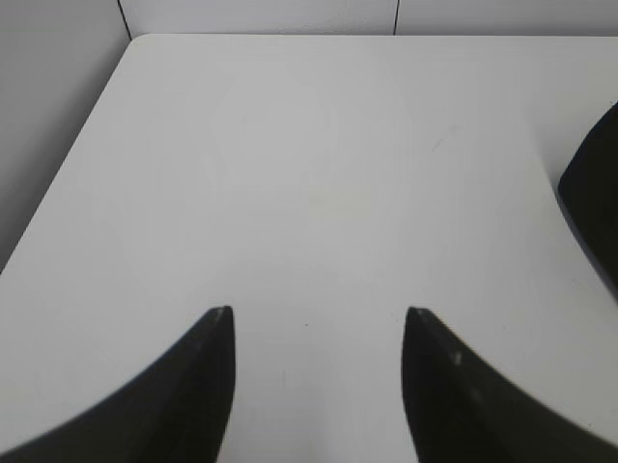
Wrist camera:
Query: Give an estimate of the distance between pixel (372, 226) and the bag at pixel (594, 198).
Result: 15.8 centimeters
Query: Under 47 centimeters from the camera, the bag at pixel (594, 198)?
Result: Yep
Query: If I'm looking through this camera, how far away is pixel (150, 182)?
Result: 39.7 centimeters
